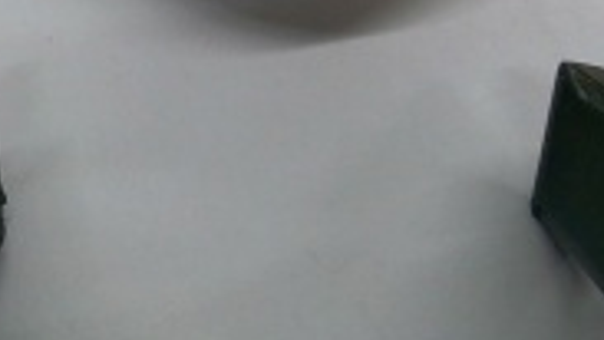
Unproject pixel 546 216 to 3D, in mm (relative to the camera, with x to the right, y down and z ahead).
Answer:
(32, 6, 101)

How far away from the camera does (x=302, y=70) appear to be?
4.76 inches

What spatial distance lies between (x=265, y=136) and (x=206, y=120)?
0.40 inches

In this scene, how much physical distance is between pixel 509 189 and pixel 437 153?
0.040 feet

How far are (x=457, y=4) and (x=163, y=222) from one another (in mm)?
64

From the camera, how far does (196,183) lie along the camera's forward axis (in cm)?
11.2

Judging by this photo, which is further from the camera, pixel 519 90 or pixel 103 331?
pixel 519 90

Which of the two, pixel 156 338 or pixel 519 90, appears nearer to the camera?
pixel 156 338

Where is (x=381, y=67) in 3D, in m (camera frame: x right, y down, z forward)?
(0.013, -0.017, 0.122)

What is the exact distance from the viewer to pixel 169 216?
11.0 cm

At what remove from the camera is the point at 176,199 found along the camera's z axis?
11.1 centimetres

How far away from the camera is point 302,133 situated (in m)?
0.117

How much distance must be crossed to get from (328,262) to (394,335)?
0.014 m

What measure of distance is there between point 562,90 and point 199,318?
0.058 m

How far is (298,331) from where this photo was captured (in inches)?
4.14

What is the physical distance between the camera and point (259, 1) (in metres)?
0.125

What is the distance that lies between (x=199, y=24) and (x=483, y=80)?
49mm

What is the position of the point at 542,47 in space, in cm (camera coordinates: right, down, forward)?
(4.1, -2.1, 12.7)

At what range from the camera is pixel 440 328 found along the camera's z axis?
0.107 metres

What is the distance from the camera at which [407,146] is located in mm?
117
